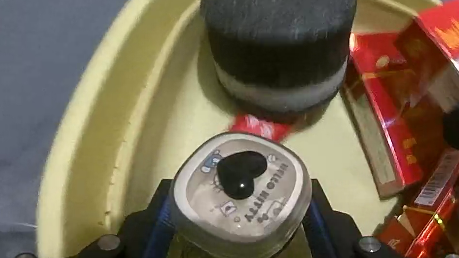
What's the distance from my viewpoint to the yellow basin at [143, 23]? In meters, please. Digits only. 0.123
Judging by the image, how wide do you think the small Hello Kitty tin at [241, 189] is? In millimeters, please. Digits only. 41
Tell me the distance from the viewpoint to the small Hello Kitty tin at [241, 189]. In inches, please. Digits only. 3.4
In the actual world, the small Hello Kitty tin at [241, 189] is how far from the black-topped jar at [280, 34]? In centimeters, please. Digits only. 5.5
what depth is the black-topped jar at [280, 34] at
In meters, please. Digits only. 0.105
